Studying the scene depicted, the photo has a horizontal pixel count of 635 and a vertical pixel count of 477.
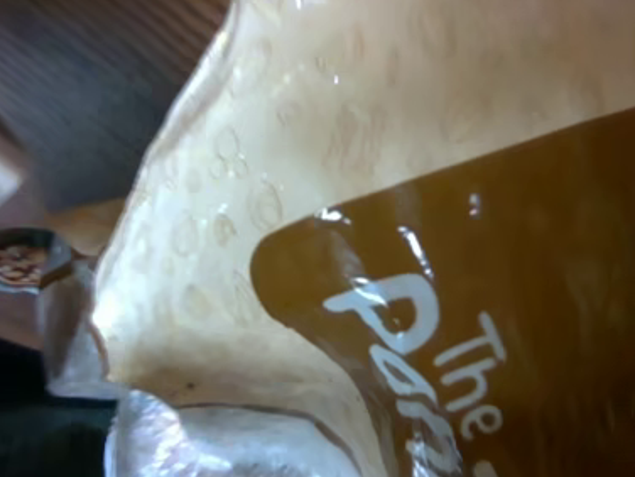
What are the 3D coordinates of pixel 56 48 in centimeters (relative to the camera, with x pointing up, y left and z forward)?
(5.6, 7.6, 17.5)

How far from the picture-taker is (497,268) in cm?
7.8

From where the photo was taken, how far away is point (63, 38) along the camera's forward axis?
0.172 meters

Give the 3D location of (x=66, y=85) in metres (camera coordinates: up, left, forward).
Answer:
(0.046, 0.074, 0.177)

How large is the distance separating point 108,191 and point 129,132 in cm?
2.3

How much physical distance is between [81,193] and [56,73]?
37mm

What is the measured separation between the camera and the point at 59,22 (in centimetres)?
17.1

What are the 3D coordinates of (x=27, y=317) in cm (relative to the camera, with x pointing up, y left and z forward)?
(-3.1, 11.1, 22.8)

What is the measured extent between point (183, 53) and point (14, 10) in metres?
0.070

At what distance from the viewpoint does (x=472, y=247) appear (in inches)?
3.10

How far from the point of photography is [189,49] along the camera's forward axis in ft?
0.477

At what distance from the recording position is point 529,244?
78 millimetres

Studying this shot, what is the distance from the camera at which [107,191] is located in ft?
0.589

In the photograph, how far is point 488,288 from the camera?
78 millimetres

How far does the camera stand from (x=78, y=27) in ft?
0.549
